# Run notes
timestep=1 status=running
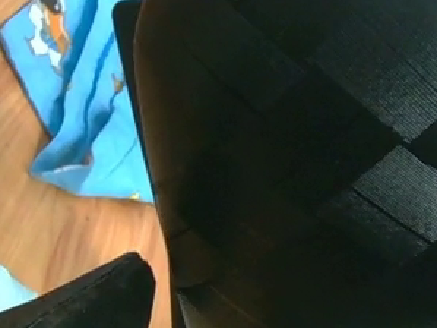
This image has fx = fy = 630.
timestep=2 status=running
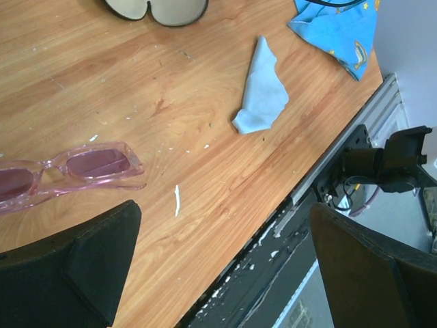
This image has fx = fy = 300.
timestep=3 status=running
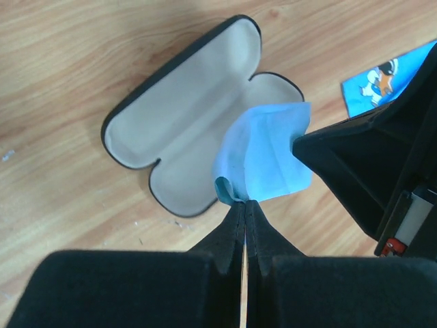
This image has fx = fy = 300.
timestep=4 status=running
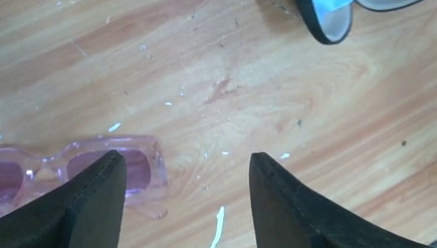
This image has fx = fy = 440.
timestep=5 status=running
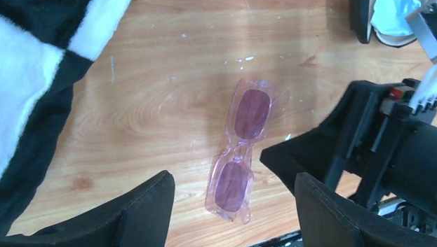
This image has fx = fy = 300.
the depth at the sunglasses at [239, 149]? approx. 32.2cm
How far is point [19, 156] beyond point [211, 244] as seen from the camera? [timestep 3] approx. 14.3cm
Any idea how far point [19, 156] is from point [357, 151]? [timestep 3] approx. 23.3cm
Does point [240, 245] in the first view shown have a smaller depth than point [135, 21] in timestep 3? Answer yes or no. yes
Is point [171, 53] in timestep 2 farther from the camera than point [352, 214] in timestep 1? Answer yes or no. yes
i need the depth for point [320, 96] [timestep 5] approx. 35.1cm
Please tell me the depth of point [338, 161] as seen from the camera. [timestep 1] approx. 9.9cm
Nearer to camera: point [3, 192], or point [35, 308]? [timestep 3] point [35, 308]
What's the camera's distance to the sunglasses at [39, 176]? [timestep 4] approx. 25.3cm
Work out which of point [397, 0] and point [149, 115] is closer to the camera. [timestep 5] point [149, 115]
